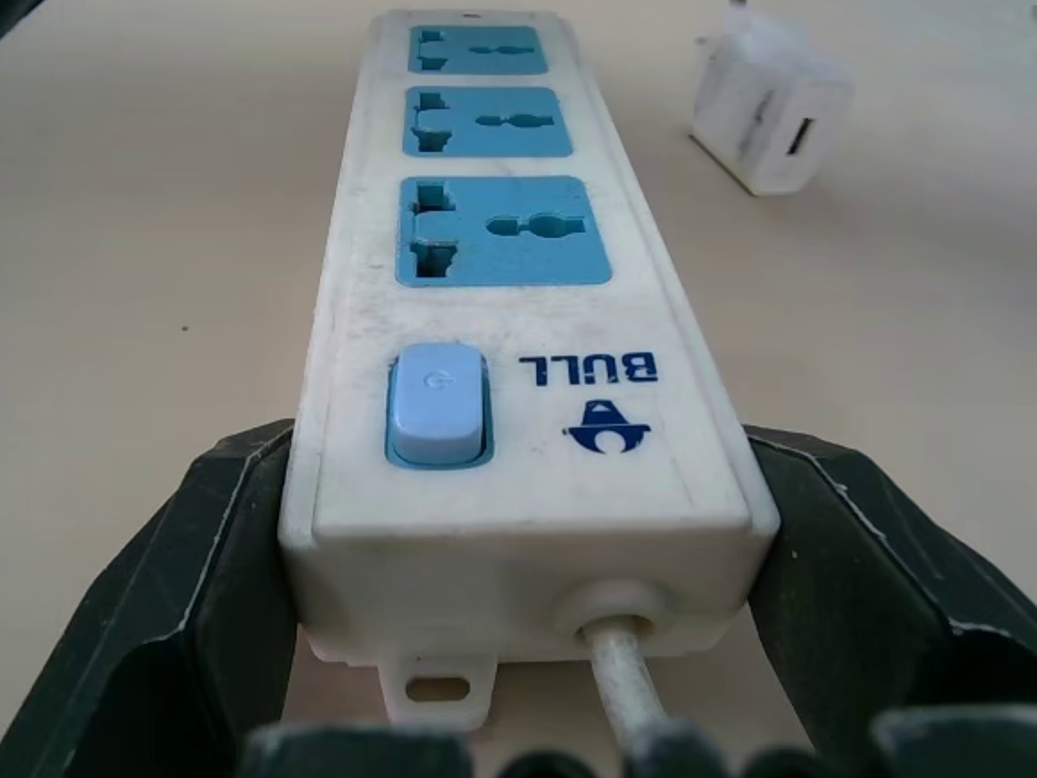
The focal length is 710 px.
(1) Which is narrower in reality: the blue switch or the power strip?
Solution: The blue switch
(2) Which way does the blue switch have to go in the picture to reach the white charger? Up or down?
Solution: Up
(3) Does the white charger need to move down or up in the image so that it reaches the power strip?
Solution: Down
